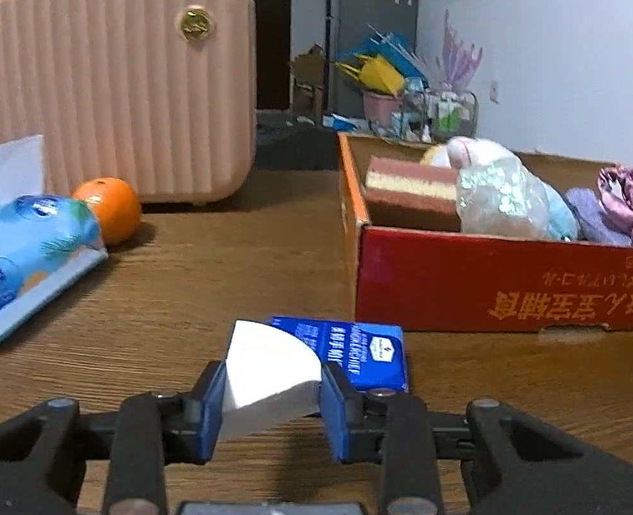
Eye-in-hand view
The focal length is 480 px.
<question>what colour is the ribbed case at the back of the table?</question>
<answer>The ribbed case is pale pink.</answer>
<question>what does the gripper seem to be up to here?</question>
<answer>Picking up or moving a white wedge</answer>
<question>In terms of distance to the camera, which is greater: the blue soft tissue pack seen at (4, 263) or the wooden table seen at (162, 290)? Reply in plain English.</question>
<answer>Given the blue soft tissue pack seen at (4, 263) and the wooden table seen at (162, 290), the farther one from the lens is the wooden table.</answer>
<question>Camera-to-small blue tissue pack seen at (366, 355) range? Reply in plain English.</question>
<answer>From the lens, the small blue tissue pack seen at (366, 355) is about 23.5 cm away.</answer>
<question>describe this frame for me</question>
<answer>A gripper holds a white wedge-shaped piece over a wooden table, with a dark blue pack behind it, an open box of soft items on the right, and a round orange object, a light blue pack and a ribbed case on the left.</answer>
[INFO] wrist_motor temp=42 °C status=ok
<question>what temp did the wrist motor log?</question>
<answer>The wrist motor logged 42 °C.</answer>
